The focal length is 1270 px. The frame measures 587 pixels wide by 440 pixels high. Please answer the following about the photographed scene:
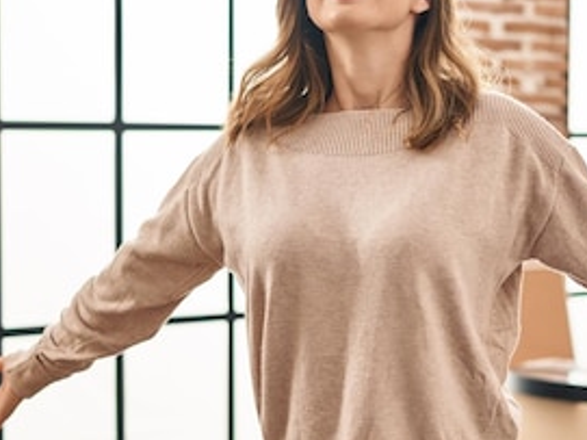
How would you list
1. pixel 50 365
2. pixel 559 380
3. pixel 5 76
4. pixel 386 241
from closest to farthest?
pixel 386 241 < pixel 50 365 < pixel 559 380 < pixel 5 76

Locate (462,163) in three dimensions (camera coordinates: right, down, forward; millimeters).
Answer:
(219, -73, 1641)

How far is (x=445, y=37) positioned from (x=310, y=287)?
0.42 m

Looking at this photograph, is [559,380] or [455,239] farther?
[559,380]

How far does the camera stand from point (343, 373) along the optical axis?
1633mm

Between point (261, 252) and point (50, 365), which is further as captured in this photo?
point (50, 365)

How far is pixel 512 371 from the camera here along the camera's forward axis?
259 cm

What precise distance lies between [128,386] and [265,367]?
5.98 feet

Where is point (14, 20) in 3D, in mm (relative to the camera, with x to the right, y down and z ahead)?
(-699, -499, 3204)

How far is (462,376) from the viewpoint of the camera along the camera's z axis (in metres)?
1.63

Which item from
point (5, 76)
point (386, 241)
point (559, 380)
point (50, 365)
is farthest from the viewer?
point (5, 76)

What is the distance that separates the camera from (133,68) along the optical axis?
341 cm

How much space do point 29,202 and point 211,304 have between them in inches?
23.6

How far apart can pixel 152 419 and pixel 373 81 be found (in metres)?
1.93

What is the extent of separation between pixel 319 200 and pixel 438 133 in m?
0.18

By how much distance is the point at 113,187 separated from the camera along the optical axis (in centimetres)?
340

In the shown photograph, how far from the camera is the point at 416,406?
1.60 meters

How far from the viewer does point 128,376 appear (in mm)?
3444

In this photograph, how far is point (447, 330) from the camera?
5.28 ft

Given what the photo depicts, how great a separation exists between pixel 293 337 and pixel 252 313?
75 mm

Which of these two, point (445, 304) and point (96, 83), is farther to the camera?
point (96, 83)

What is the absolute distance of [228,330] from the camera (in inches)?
141

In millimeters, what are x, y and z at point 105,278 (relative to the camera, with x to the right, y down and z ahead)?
(-285, 89, 1932)
